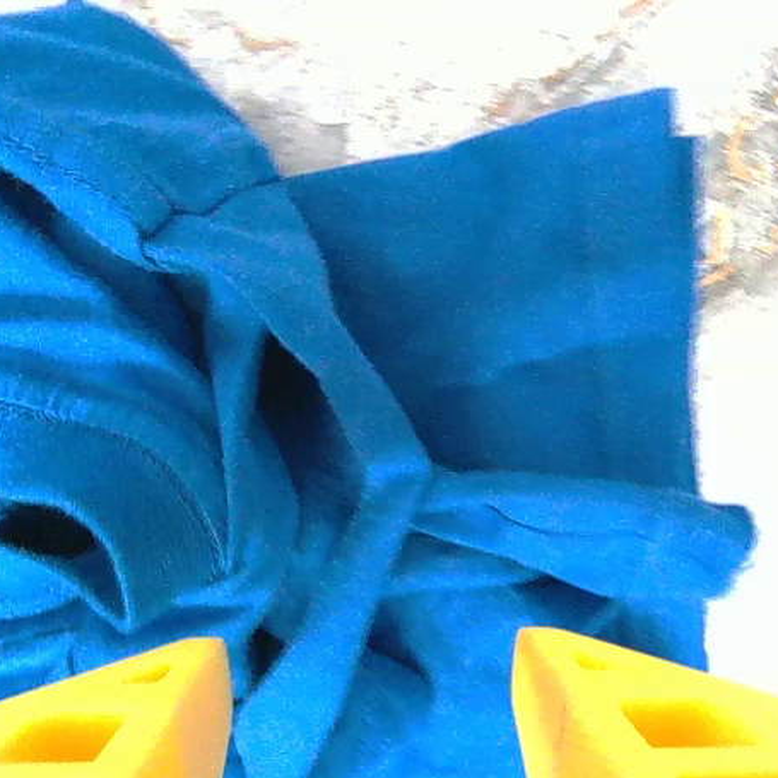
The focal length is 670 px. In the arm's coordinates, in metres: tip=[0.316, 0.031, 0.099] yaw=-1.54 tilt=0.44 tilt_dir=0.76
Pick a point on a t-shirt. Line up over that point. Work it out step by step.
T-shirt: at (498, 291)
Where the gripper would land: (448, 538)
Offset right in the picture ≈ 0.008 m
Offset up in the picture ≈ 0.056 m
Picture right, in the arm's axes = (cos(yaw), sin(yaw)) = (cos(-1.54), sin(-1.54)) = (0.031, -1.000)
Picture up, in the arm's axes = (-sin(yaw), cos(yaw)) = (1.000, 0.031)
Move = offset right · picture right + offset up · picture up = 0.008 · (0.031, -1.000) + 0.056 · (1.000, 0.031) = (0.056, -0.006) m
Target = tip + move = (0.316, 0.031) + (0.056, -0.006) = (0.372, 0.025) m
Distance to move = √(0.056² + (-0.006)²) = 0.056 m
Lined up already (within 0.02 m)? 0.056 ≥ 0.02, so no
